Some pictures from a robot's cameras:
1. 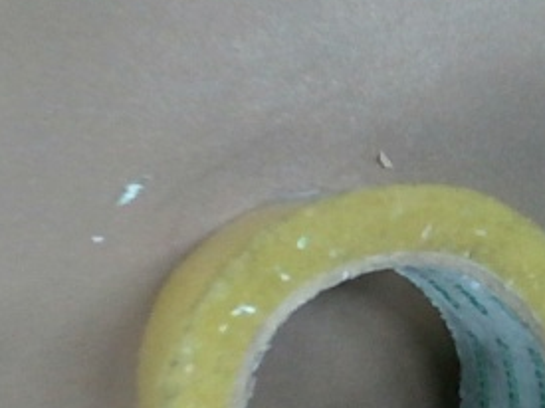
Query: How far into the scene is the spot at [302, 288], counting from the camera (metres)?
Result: The depth at the spot at [302, 288] is 0.157 m.
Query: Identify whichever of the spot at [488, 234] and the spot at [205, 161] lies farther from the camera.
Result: Of the spot at [488, 234] and the spot at [205, 161], the one sitting further away is the spot at [205, 161].
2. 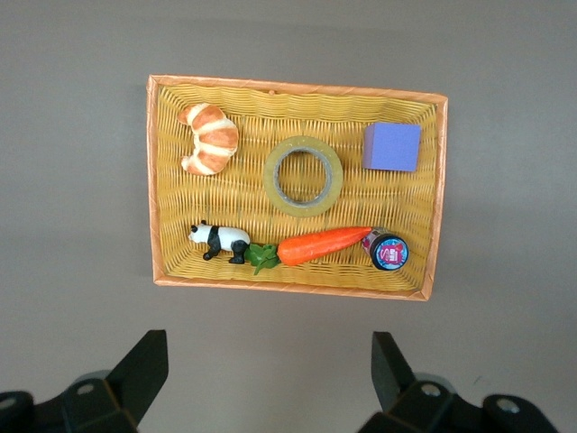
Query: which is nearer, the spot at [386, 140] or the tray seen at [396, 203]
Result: Of the spot at [386, 140] and the tray seen at [396, 203], the shallower in depth is the spot at [386, 140].
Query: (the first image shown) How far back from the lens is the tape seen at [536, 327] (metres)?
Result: The estimated depth of the tape seen at [536, 327] from the camera is 0.174 m.
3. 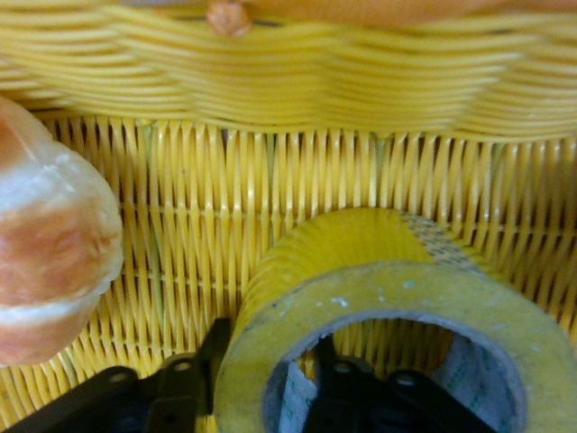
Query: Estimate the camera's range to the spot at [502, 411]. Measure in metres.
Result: In camera coordinates, the spot at [502, 411] has a depth of 0.113 m.
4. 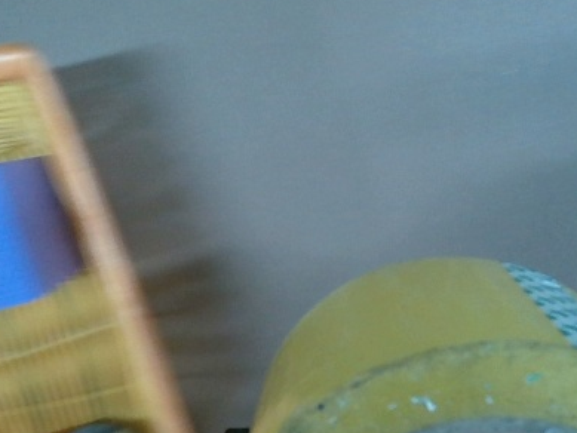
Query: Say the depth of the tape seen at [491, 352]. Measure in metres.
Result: Relative to the camera, the tape seen at [491, 352] sits at a depth of 0.094 m.
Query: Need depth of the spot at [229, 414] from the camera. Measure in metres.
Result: Seen from the camera, the spot at [229, 414] lies at a depth of 0.323 m.
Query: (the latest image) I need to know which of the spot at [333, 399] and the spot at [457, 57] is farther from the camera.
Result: Checking the spot at [333, 399] against the spot at [457, 57], the farther from the camera turns out to be the spot at [457, 57].
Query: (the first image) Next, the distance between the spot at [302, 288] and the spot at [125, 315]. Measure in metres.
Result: Going straight from the spot at [302, 288] to the spot at [125, 315] covers 0.058 m.
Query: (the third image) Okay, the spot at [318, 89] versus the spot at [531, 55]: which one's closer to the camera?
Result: In the comparison between the spot at [318, 89] and the spot at [531, 55], the closer to the camera is the spot at [531, 55].
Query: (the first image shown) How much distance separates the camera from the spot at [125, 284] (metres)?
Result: Measured from the camera, the spot at [125, 284] is 0.194 m away.
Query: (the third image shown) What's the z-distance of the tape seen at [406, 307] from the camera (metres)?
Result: In camera coordinates, the tape seen at [406, 307] has a depth of 0.092 m.
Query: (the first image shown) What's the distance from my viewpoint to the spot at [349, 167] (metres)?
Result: The spot at [349, 167] has a depth from the camera of 0.210 m.
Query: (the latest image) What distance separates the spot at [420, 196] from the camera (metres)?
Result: The spot at [420, 196] has a depth from the camera of 0.308 m.
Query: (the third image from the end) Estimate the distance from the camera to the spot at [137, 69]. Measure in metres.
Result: The camera is separated from the spot at [137, 69] by 0.505 m.
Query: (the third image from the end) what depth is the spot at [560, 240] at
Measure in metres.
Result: The spot at [560, 240] has a depth from the camera of 0.546 m.
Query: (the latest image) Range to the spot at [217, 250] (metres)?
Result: As far as I can tell, the spot at [217, 250] is 0.311 m from the camera.
